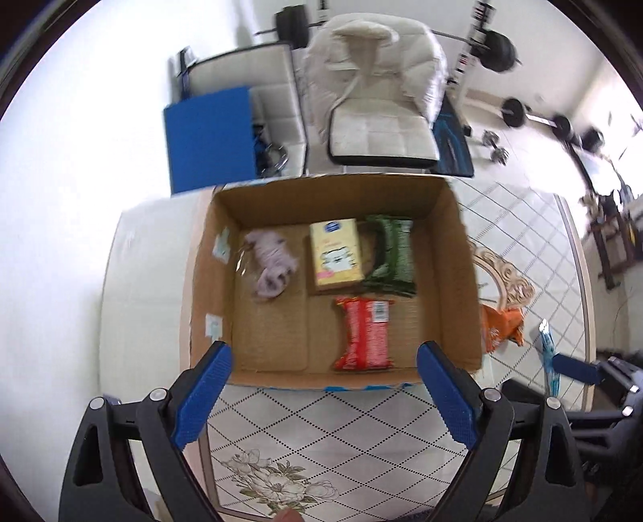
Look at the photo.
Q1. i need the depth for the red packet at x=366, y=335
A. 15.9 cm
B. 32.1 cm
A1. B

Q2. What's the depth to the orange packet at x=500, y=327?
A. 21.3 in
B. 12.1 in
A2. B

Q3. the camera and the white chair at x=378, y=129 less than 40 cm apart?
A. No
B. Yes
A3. A

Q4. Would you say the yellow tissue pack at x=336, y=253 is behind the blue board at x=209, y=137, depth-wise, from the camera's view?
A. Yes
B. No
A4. B

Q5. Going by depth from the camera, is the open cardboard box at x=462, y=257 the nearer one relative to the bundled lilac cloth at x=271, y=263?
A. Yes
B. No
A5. A

